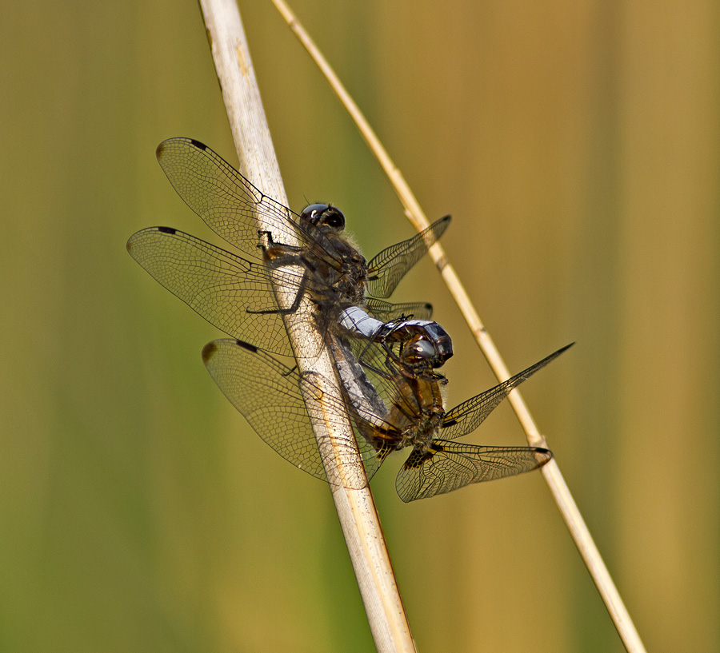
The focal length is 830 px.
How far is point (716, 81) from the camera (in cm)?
17.1
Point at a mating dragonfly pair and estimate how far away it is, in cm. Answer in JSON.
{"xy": [345, 320], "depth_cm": 13.1}
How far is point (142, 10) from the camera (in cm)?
16.8
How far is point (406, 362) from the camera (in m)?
0.123
